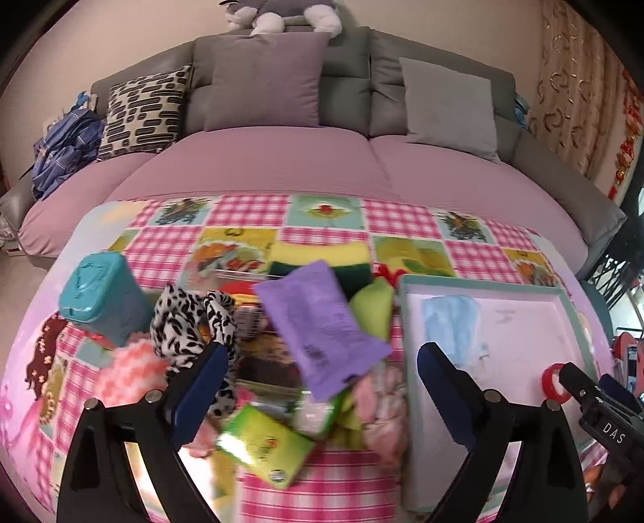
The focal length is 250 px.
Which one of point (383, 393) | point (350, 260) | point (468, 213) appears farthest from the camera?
point (468, 213)

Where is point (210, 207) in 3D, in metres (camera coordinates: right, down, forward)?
(-0.185, -0.116, 0.375)

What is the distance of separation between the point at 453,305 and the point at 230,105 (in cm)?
87.0

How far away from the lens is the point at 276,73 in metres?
0.587

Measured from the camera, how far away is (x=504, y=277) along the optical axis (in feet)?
0.985

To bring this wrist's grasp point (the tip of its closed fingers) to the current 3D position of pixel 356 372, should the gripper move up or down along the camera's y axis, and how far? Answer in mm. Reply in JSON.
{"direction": "down", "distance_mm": 23}

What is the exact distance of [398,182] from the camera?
1.794 ft

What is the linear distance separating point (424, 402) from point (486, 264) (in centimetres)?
24.7

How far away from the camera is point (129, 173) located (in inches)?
22.66

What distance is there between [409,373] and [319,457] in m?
0.102

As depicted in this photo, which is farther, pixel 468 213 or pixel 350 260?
pixel 468 213

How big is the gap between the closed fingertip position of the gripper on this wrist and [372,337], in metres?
0.047

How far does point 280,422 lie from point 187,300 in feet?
0.374

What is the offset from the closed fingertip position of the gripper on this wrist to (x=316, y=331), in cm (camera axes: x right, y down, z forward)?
(-0.3, 0.1, 2.8)

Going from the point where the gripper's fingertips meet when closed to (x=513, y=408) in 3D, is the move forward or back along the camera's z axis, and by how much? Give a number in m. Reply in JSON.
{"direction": "back", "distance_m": 0.076}

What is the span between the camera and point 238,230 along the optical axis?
0.338 m

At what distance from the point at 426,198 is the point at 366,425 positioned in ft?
1.557

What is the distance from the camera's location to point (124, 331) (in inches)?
7.15

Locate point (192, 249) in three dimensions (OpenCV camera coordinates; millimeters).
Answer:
(-178, -38, 309)

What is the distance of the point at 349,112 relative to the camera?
0.781 m

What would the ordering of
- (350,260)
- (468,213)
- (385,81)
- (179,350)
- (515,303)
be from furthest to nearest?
(385,81)
(468,213)
(515,303)
(350,260)
(179,350)

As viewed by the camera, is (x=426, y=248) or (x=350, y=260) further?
(x=426, y=248)

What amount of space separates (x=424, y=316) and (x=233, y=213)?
1.020 ft

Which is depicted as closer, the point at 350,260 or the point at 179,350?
the point at 179,350

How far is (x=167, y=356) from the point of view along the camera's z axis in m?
0.133

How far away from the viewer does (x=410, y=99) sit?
2.221ft

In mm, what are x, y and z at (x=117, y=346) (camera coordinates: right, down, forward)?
(-207, 72, 181)
